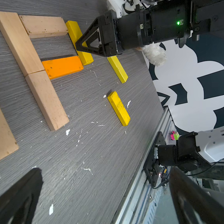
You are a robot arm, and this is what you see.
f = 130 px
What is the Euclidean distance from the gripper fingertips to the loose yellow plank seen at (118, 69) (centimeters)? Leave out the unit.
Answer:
33.5
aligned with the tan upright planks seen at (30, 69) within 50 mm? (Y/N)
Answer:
N
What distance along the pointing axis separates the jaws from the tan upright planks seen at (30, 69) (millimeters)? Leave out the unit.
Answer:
137
